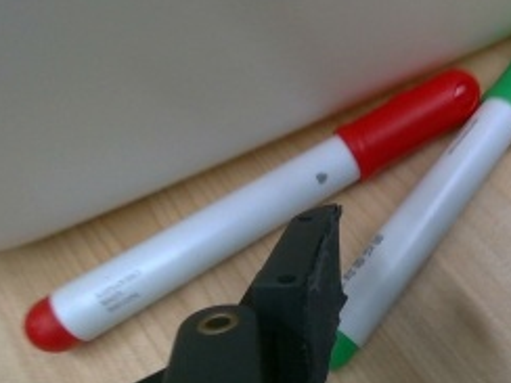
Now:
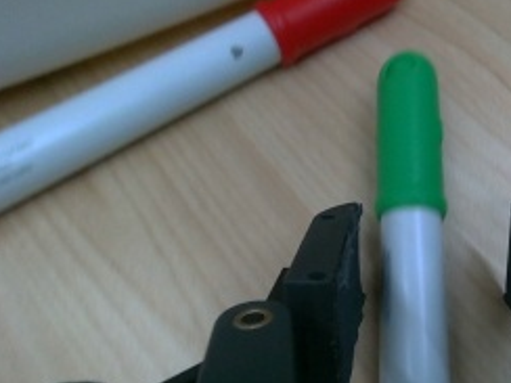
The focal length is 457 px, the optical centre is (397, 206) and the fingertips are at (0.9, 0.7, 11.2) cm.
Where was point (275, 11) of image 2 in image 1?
[355, 136]
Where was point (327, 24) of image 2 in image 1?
[404, 144]
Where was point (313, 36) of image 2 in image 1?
[389, 155]
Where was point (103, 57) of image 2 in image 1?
[198, 178]
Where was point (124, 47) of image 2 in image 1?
[217, 167]
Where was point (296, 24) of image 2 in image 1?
[374, 145]
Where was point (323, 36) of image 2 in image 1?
[398, 154]
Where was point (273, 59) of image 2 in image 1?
[352, 178]
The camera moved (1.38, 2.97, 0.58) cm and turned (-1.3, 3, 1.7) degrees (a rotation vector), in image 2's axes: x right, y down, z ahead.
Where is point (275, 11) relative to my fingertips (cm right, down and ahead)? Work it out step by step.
Same point in image 1: (355, 136)
Lens distortion: small
With the camera's turn undone = (355, 136) rotated by (1.3, -3, -1.7) degrees = (328, 127)
Parallax in y = 127 - 11 = 116 px
Pixels from centre = 127 - 206 = -79 px
Depth = (focal length * move down - pixels from centre * move ahead) / parallax = (457 * 2.97 - (-79) * 0.58) / 116 = (1357.29 - (-45.82)) / 116 = 1403.11 / 116 = 12.1 cm
Right of the camera = (x - centre x) * depth / focal length = (275 - 397) * 12.1 / 457 = -3.2 cm
Down from the camera = (y - centre y) * depth / focal length = (11 - 206) * 12.1 / 457 = -5.2 cm
Offset = (right, down, depth) - fingertips = (-3.2, -5.2, 12.1) - (0.9, 0.7, 11.2) = (-4.1, -5.9, 0.9) cm
Between the fingers? no
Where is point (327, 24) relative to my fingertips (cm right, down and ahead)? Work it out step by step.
Same point in image 1: (404, 144)
Lens distortion: small
With the camera's turn undone = (404, 144) rotated by (1.3, -3, -1.7) degrees = (378, 134)
Parallax in y = 134 - 24 = 110 px
Pixels from centre = 134 - 206 = -72 px
Depth = (focal length * move down - pixels from centre * move ahead) / parallax = (457 * 2.97 - (-72) * 0.58) / 110 = (1357.29 - (-41.76)) / 110 = 1399.05 / 110 = 12.7 cm
Right of the camera = (x - centre x) * depth / focal length = (327 - 397) * 12.7 / 457 = -1.9 cm
Down from the camera = (y - centre y) * depth / focal length = (24 - 206) * 12.7 / 457 = -5.1 cm
Offset = (right, down, depth) - fingertips = (-1.9, -5.1, 12.7) - (0.9, 0.7, 11.2) = (-2.8, -5.8, 1.5) cm
Between the fingers? no
